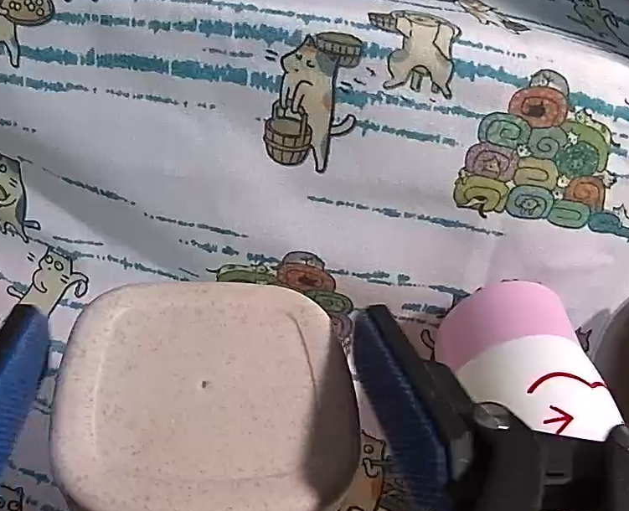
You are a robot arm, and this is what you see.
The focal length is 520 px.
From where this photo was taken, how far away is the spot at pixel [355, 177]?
20.2 cm
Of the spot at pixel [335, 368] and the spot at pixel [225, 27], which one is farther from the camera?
the spot at pixel [225, 27]
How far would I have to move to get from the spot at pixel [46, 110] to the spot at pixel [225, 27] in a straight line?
8.7 cm
